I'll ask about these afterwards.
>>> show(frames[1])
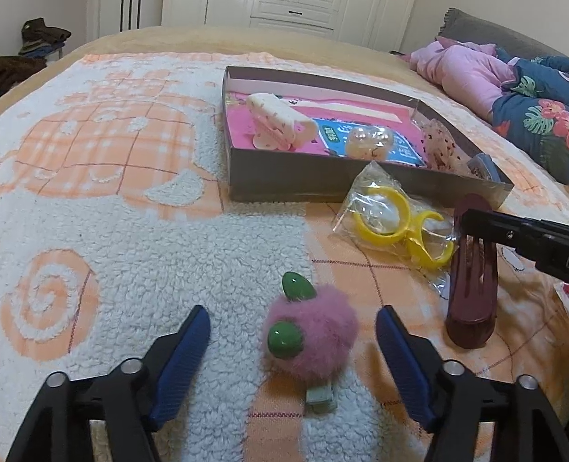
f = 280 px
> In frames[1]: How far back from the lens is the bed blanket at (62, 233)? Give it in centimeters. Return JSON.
{"result_cm": 13.1}
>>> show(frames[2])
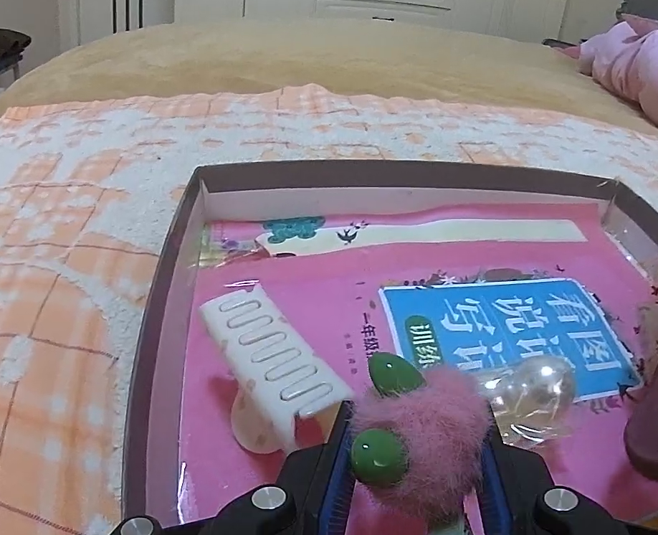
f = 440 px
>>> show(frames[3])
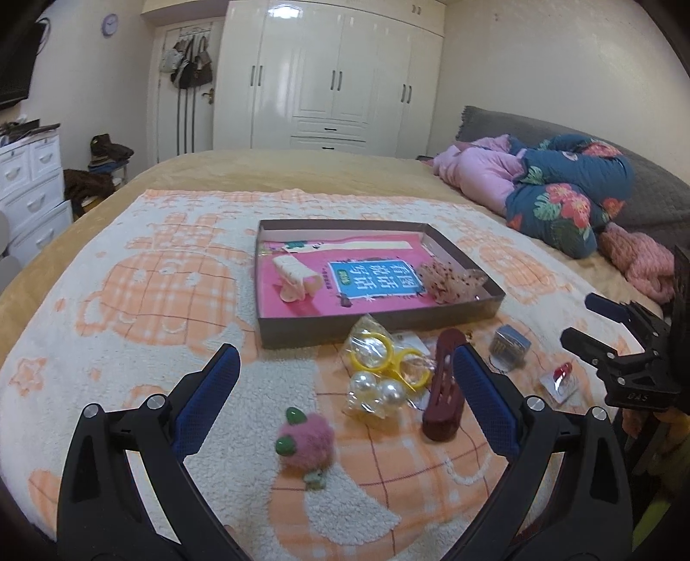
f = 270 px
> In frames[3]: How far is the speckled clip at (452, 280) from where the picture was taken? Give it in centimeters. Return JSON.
{"result_cm": 31.8}
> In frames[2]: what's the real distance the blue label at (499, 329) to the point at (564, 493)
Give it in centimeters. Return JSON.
{"result_cm": 13.7}
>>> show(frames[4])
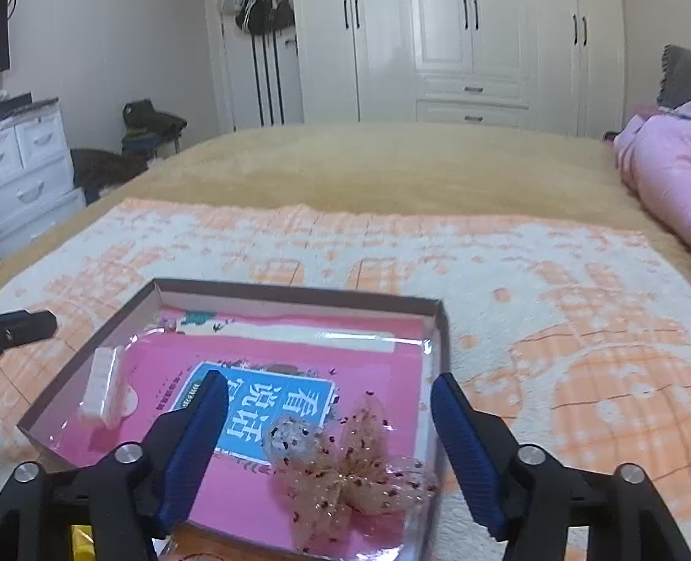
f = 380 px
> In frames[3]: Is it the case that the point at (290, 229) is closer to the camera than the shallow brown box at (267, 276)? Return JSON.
{"result": false}
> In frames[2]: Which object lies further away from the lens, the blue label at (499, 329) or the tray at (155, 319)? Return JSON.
{"result": "blue label"}
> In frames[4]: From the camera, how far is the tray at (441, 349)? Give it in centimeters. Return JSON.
{"result_cm": 28.4}
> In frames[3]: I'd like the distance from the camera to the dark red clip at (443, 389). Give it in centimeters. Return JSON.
{"result_cm": 19.8}
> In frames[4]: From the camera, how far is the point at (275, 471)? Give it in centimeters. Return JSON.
{"result_cm": 22.2}
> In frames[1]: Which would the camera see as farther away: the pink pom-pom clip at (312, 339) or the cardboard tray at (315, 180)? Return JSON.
{"result": "cardboard tray"}
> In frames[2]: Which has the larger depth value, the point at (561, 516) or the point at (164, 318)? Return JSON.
{"result": "point at (164, 318)"}
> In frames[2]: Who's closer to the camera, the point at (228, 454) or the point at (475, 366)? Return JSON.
{"result": "point at (228, 454)"}
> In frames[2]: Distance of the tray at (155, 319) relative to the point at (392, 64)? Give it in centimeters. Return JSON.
{"result_cm": 68.9}
